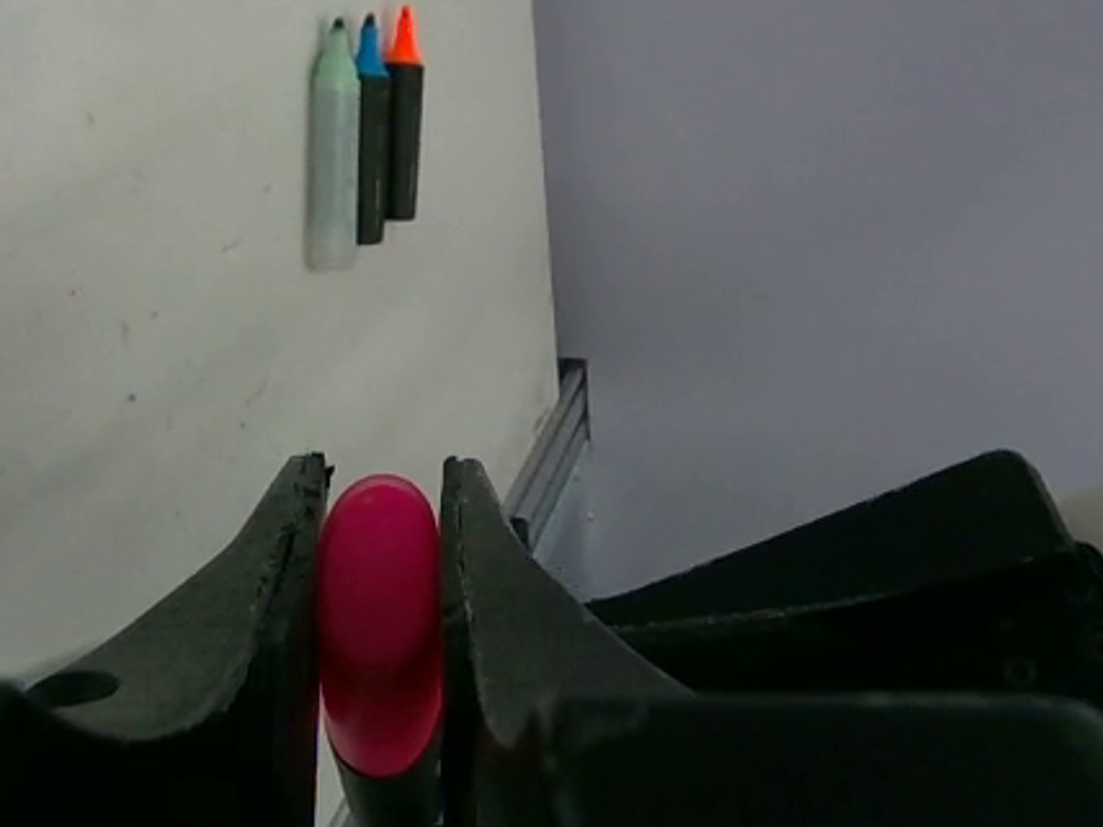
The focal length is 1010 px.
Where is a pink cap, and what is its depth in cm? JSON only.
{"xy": [377, 550], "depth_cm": 11.7}
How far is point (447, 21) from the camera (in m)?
0.544
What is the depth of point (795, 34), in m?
0.683
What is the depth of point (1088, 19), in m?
0.619
